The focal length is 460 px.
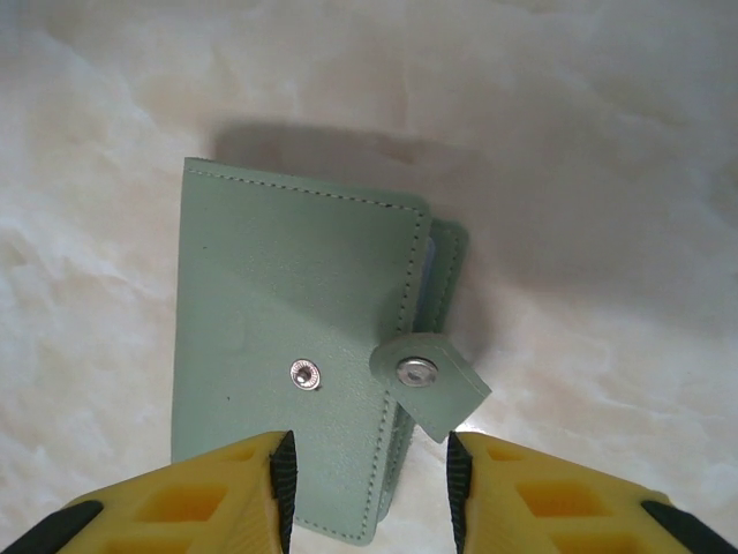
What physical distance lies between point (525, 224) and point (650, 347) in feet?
0.159

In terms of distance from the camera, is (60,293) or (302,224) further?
(60,293)

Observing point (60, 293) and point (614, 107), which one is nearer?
point (614, 107)

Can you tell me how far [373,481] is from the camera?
12.8 centimetres

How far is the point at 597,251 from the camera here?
11.9 centimetres

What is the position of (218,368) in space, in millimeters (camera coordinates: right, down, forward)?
(-45, 26, 135)

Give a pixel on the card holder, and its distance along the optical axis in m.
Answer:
(288, 346), 0.125 m

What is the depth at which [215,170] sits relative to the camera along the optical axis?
12.0 centimetres

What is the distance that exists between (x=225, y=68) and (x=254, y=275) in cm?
6.0

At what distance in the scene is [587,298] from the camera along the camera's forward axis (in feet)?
0.404

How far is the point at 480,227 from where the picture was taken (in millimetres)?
125

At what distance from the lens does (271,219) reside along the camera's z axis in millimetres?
118

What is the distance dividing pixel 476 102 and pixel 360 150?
33 millimetres

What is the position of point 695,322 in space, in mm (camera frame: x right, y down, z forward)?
(86, 11, 119)

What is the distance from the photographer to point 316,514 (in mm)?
136

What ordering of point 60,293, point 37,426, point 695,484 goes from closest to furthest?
1. point 695,484
2. point 60,293
3. point 37,426

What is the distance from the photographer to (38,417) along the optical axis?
18.3 cm

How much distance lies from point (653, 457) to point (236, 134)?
154 millimetres
